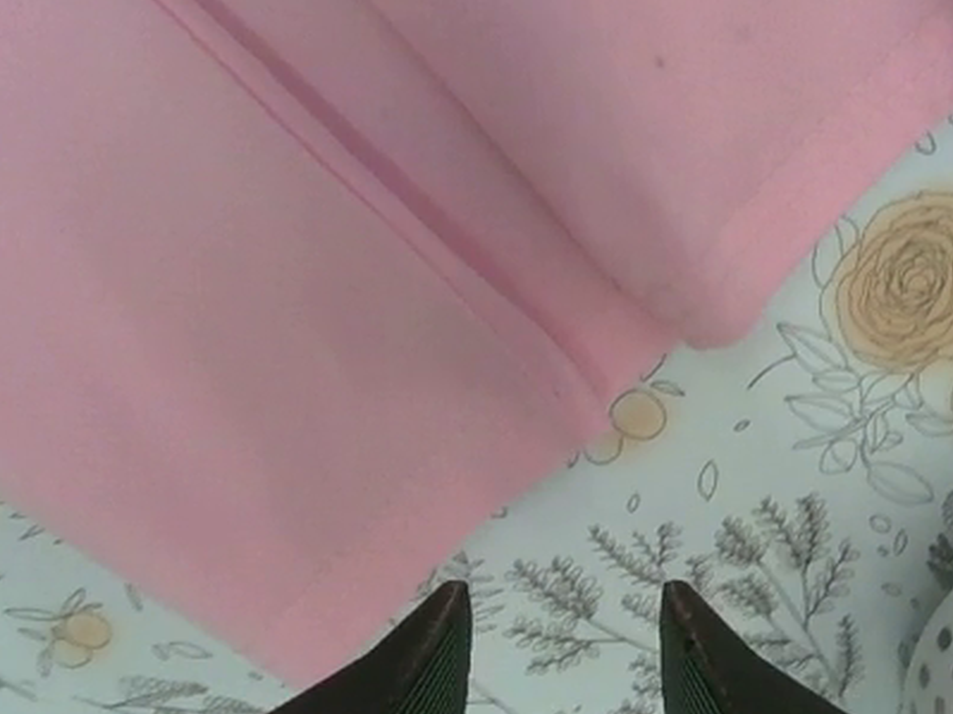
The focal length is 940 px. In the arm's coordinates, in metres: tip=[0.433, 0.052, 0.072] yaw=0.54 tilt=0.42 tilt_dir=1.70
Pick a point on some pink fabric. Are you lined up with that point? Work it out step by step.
Pink fabric: at (261, 228)
Spot straight below the gripper: (518, 442)
Gap right in the picture ≈ -0.045 m
Gap up in the picture ≈ 0.047 m
Picture right, in the arm's axes = (cos(yaw), sin(yaw)) = (cos(0.54), sin(0.54)) = (0.858, 0.514)
Picture up, in the arm's axes = (-sin(yaw), cos(yaw)) = (-0.514, 0.858)
Move = gap right × picture right + gap up × picture up = -0.045 × (0.858, 0.514) + 0.047 × (-0.514, 0.858) = (-0.063, 0.017) m
Target = tip + move = (0.433, 0.052) + (-0.063, 0.017) = (0.370, 0.069) m
Length of the move = √((-0.063)² + 0.017²) = 0.065 m
Lined up (within 0.02 m)? 0.065 ≥ 0.02, so no
